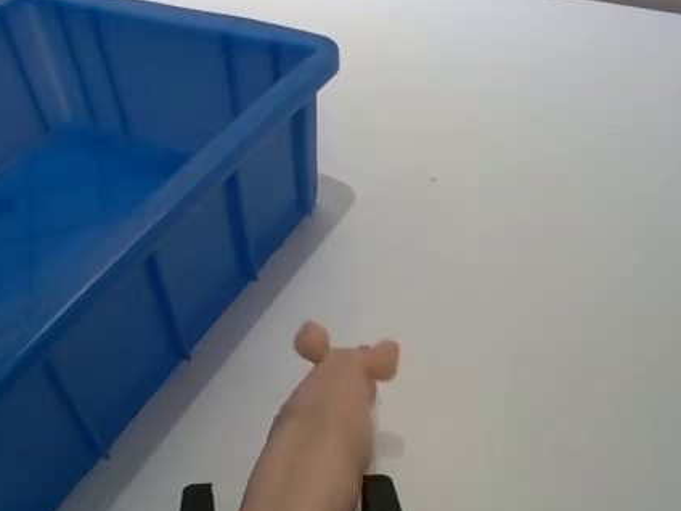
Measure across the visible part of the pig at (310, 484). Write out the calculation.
Actual span ≈ 2.9 cm
Opposite edges: (253, 471), (359, 497)
Span in pixels = √((359 - 253)² + (497 - 471)²) = 109 px
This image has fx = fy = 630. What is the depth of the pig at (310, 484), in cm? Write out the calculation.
Depth = focal length · actual span / span in pixels = 630 · 2.9 / 109 = 16.8 cm
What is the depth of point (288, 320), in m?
0.250
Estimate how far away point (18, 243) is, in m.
0.286
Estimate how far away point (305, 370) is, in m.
0.233
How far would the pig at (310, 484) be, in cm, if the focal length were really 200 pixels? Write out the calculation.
Depth = focal length · actual span / span in pixels = 200 · 2.9 / 109 = 5.3 cm
